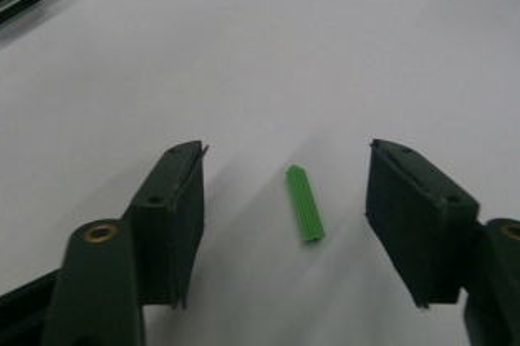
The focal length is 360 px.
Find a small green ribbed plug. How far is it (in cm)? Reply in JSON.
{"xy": [305, 204], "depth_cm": 11.9}
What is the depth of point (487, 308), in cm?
6.2
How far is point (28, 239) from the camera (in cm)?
10.8
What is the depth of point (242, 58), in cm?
14.8
